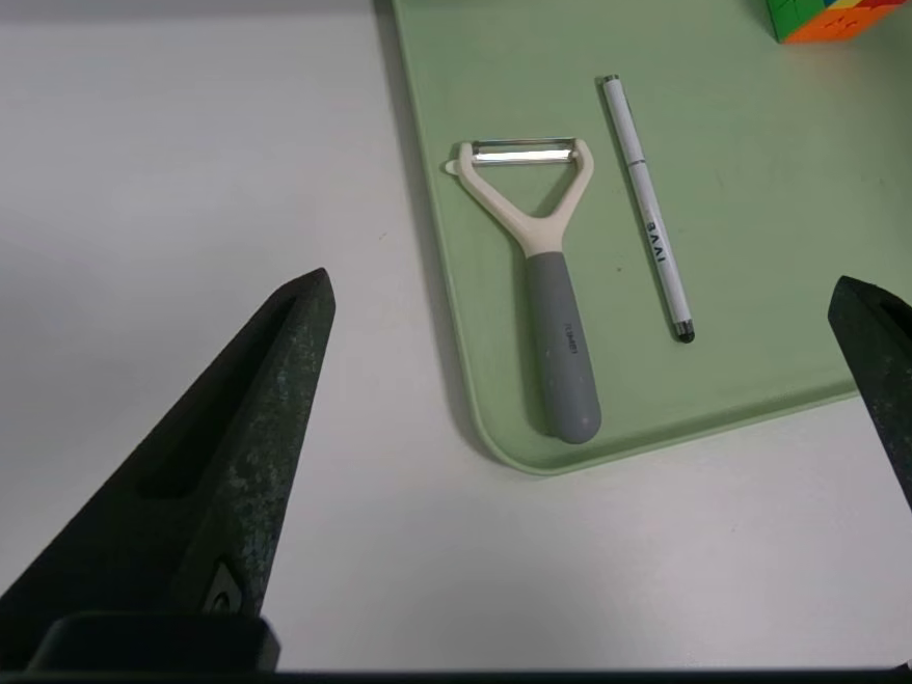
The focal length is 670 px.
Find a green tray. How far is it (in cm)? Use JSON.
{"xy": [835, 147], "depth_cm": 38.4}
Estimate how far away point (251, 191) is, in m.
0.285
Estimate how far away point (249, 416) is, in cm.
8.6
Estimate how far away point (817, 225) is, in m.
0.370
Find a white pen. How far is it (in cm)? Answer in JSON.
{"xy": [660, 249], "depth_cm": 33.0}
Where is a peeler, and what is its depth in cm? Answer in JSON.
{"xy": [540, 230], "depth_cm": 30.5}
